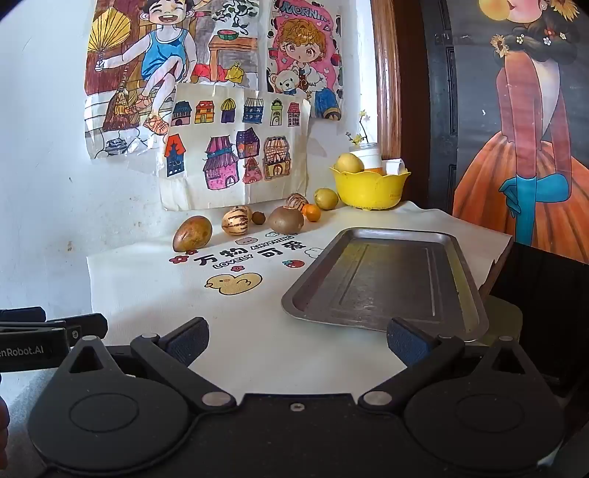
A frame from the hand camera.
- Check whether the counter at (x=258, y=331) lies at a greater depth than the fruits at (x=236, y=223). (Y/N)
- N
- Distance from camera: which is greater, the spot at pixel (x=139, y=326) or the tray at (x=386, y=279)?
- the tray at (x=386, y=279)
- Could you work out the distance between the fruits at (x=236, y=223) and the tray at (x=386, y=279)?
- 11.0 inches
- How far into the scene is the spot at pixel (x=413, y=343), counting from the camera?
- 3.8 inches
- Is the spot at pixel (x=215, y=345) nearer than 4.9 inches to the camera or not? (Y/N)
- N
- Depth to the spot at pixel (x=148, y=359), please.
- 2.7 inches
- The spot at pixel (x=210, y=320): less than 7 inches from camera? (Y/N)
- N
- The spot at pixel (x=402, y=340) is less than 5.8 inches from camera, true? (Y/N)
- Y
